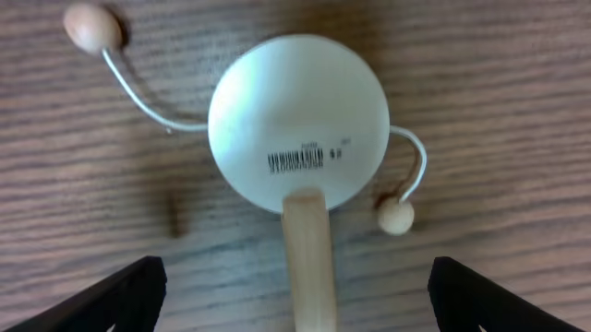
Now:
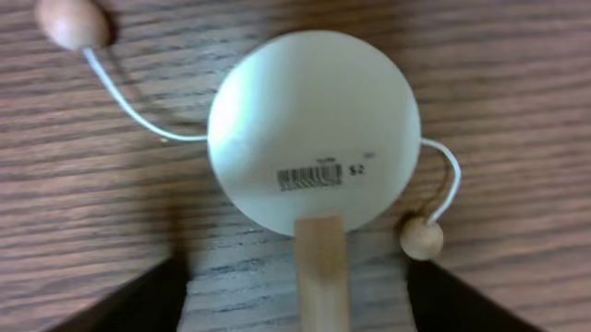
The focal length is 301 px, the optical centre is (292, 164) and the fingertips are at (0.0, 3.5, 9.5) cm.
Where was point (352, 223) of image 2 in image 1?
[333, 200]
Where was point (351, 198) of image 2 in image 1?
[331, 178]
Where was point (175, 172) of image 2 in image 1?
[179, 159]
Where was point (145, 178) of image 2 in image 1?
[152, 165]
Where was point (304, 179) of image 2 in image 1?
[291, 162]
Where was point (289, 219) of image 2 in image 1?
[278, 198]
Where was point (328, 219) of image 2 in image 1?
[312, 197]
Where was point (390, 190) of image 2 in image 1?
[364, 171]
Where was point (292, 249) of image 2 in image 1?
[281, 227]
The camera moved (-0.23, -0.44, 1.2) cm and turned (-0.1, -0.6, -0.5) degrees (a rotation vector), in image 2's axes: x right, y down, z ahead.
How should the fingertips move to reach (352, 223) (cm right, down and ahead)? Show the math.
Same point in image 1: (333, 200)
Lens distortion: small
Corrected for the turn = (333, 200) rotated by (0.1, 0.6, 0.5) degrees = (336, 200)
Disparity in y = 200 - 223 = -23 px
Pixels from centre = 200 - 164 = 36 px
Depth = (focal length * move down - pixels from centre * move ahead) / disparity = (301 * (-0.44) - 36 * 1.2) / (-23) = (-132.44 - 43.2) / (-23) = -175.64 / (-23) = 7.6 cm
Right of the camera = (x - centre x) * depth / focal length = (352 - 292) * 7.6 / 301 = 1.5 cm
Down from the camera = (y - centre y) * depth / focal length = (223 - 164) * 7.6 / 301 = 1.5 cm
From the fingertips = (right, down, depth) - fingertips = (1.5, 1.5, 7.6) - (0.0, 3.5, 9.5) = (1.5, -2.0, -1.9) cm
Between the fingers? no
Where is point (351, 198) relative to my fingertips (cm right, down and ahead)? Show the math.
Same point in image 1: (331, 178)
Lens distortion: small
Corrected for the turn = (331, 178) rotated by (0.1, 0.6, 0.5) degrees = (334, 178)
Disparity in y = 178 - 198 = -20 px
Pixels from centre = 178 - 164 = 14 px
Depth = (focal length * move down - pixels from centre * move ahead) / disparity = (301 * (-0.44) - 14 * 1.2) / (-20) = (-132.44 - 16.8) / (-20) = -149.24 / (-20) = 7.5 cm
Right of the camera = (x - centre x) * depth / focal length = (351 - 292) * 7.5 / 301 = 1.5 cm
Down from the camera = (y - centre y) * depth / focal length = (198 - 164) * 7.5 / 301 = 0.8 cm
From the fingertips = (right, down, depth) - fingertips = (1.5, 0.8, 7.5) - (0.0, 3.5, 9.5) = (1.5, -2.7, -2.0) cm
Between the fingers? no
